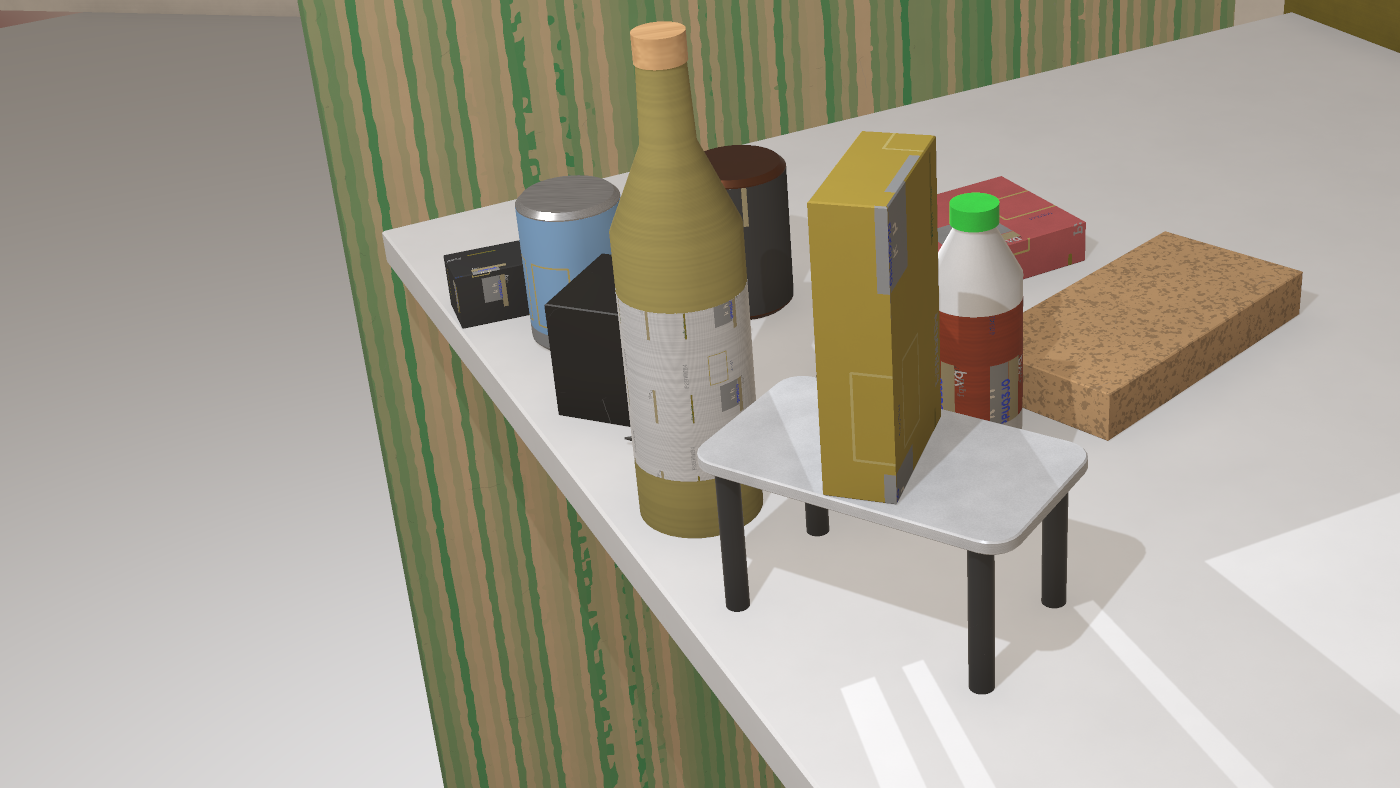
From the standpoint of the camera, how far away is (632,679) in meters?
2.02

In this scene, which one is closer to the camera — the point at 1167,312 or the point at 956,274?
the point at 956,274

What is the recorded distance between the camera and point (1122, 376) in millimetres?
1185

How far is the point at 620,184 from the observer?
1.61 meters

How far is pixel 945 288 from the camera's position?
114.4cm

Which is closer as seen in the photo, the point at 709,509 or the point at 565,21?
the point at 709,509

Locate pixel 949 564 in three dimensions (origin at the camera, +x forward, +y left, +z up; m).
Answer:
(1.080, -0.143, -0.098)

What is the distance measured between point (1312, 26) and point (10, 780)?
1784mm

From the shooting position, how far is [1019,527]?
931mm

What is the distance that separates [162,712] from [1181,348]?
1694mm

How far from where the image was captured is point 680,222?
1.03 metres

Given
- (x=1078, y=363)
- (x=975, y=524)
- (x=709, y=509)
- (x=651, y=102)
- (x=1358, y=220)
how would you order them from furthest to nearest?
(x=1358, y=220) > (x=1078, y=363) > (x=709, y=509) > (x=651, y=102) > (x=975, y=524)

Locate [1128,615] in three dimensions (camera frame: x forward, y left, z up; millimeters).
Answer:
(1024, -233, -120)

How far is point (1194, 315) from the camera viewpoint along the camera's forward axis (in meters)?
1.25

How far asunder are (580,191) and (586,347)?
0.472ft

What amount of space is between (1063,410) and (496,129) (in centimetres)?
68.6

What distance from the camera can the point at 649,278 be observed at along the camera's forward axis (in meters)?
1.04

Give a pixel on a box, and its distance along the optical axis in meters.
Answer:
(1148, 330), 1.236 meters
